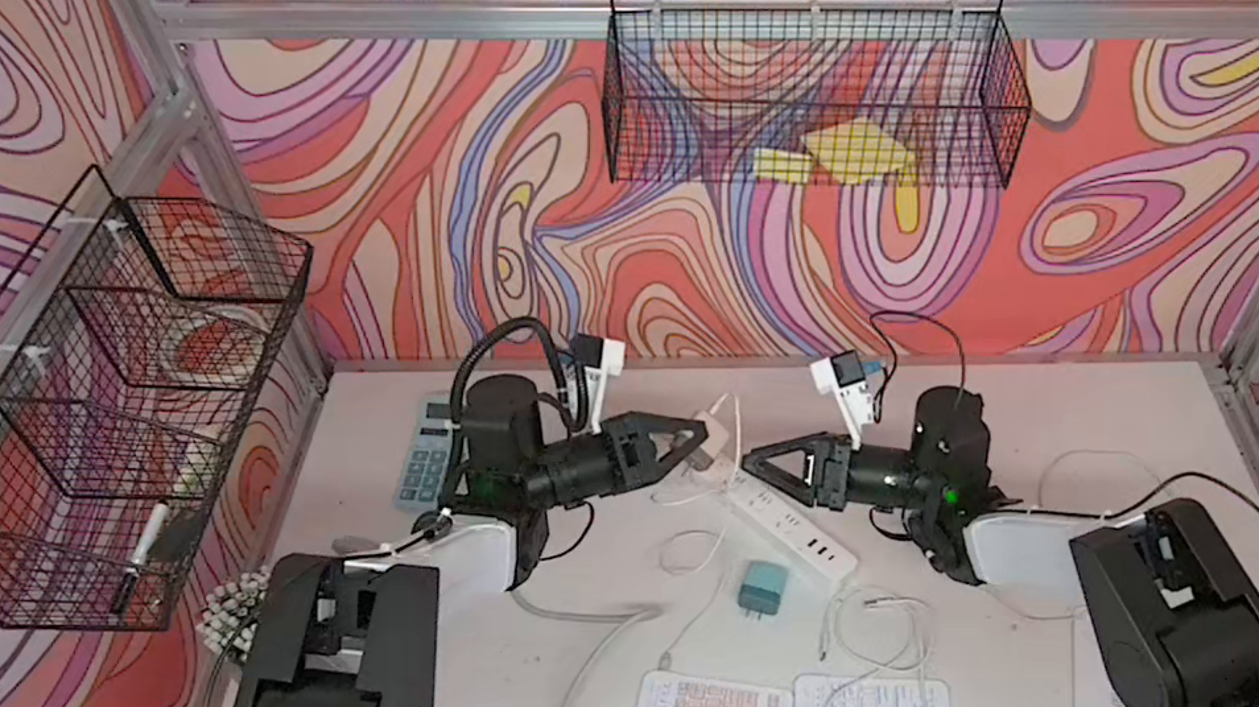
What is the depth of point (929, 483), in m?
0.860
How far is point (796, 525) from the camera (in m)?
1.046
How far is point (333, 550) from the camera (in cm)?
102.9
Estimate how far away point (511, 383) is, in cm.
79.8
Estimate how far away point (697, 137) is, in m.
1.033
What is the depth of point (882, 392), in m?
0.899
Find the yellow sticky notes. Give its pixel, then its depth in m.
(851, 152), 0.933 m
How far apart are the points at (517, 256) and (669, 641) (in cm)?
49.6
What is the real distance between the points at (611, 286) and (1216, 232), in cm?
71.8
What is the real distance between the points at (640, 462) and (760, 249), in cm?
40.7
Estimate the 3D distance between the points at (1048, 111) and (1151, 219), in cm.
19.9
